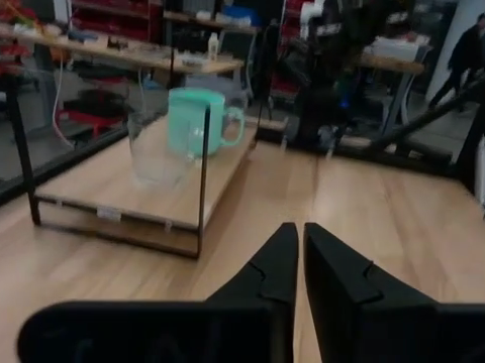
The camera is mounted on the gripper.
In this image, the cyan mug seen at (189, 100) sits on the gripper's left.
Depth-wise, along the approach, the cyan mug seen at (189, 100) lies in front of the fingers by 39.4 centimetres.
